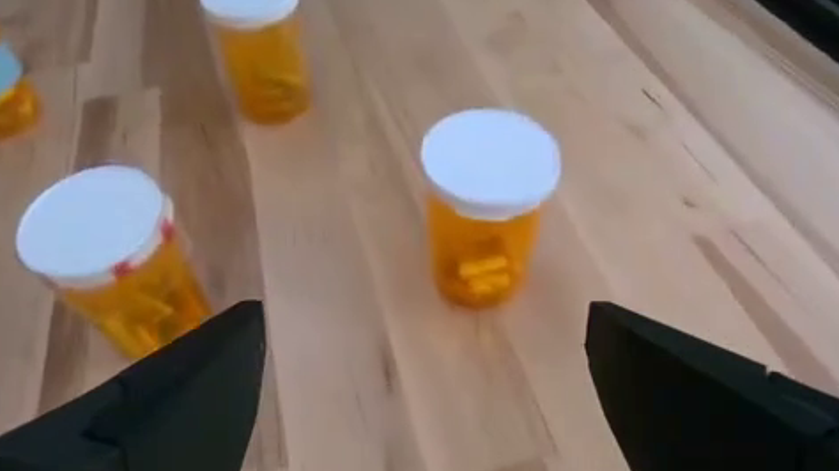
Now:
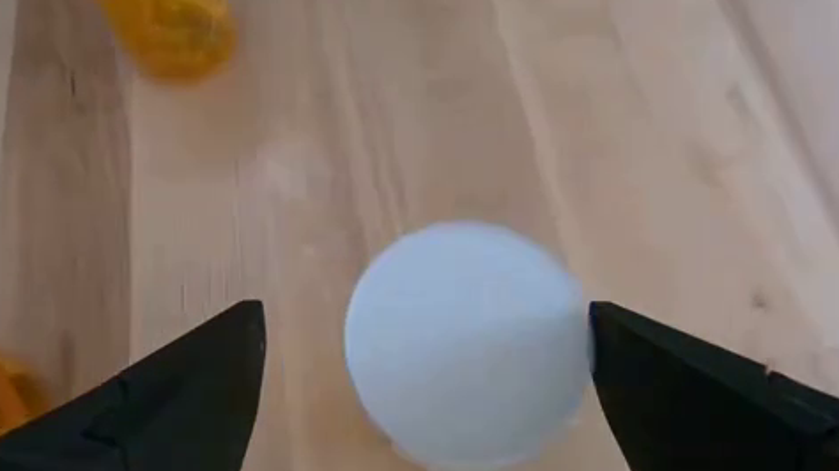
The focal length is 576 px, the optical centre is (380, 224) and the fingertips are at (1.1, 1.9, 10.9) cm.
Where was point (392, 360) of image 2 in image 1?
[462, 178]
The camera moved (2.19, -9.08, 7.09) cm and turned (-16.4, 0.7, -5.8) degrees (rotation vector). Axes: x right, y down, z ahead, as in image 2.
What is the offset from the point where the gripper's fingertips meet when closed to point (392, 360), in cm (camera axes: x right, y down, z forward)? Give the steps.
Match in image 1: (462, 178)
Lens distortion: small
Corrected for the turn = (462, 178) rotated by (16.4, -0.7, 5.8) degrees = (473, 13)
Shift in y = 13 - 360 = -347 px
Pixels from centre = 13 - 224 = -211 px
Depth = (focal length * move down - pixels from centre * move ahead) / shift = (576 * (-9.08) - (-211) * 7.09) / (-347) = (-5230.08 - (-1495.99)) / (-347) = -3734.09 / (-347) = 10.8 cm
Right of the camera = (x - centre x) * depth / focal length = (392 - 380) * 10.8 / 576 = 0.2 cm
Down from the camera = (y - centre y) * depth / focal length = (360 - 224) * 10.8 / 576 = 2.6 cm
Offset = (right, down, depth) - fingertips = (0.2, 2.6, 10.8) - (1.1, 1.9, 10.9) = (-0.9, 0.7, -0.1) cm
If I closed now, would that point be between the fingertips? yes
